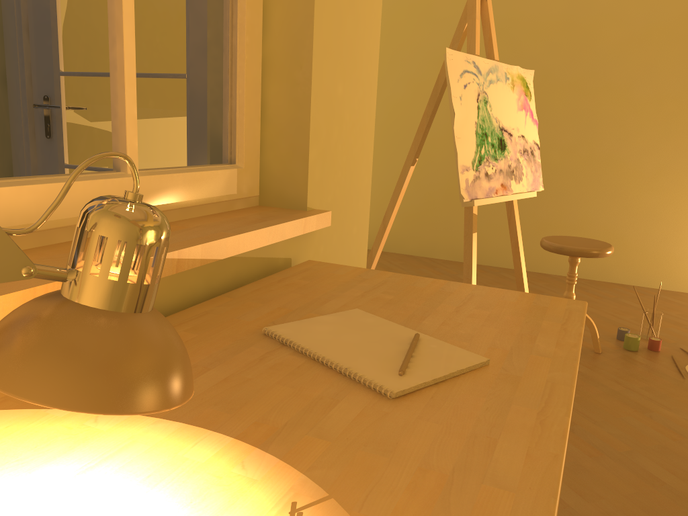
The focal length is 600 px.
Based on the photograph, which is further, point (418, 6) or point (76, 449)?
point (418, 6)

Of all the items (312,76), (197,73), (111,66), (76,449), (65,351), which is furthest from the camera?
(312,76)

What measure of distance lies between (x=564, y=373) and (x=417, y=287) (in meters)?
0.48

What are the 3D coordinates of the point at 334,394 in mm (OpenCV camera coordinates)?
(-13, 178, 777)

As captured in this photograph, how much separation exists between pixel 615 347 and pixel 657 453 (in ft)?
3.67

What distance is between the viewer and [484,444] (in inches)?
26.5

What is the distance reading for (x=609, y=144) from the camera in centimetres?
436

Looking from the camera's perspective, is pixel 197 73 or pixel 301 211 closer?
pixel 197 73

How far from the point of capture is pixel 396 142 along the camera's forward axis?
5008mm

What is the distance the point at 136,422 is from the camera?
2.23 ft

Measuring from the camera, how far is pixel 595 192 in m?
4.46

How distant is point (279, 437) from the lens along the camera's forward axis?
0.67 m

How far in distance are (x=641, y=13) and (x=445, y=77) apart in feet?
6.07

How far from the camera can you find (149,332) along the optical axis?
1.25ft

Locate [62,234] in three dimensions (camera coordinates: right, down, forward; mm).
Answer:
(-491, -42, 1038)

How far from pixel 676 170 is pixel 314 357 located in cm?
417

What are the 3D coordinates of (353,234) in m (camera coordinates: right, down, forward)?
(0.03, -0.08, 1.88)

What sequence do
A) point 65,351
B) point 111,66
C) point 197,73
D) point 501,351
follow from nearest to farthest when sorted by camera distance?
point 65,351, point 501,351, point 111,66, point 197,73

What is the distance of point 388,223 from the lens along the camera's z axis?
368 centimetres

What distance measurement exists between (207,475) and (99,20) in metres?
0.85

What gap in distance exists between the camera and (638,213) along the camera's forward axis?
4.37 meters

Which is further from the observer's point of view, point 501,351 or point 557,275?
point 557,275

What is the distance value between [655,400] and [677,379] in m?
0.33
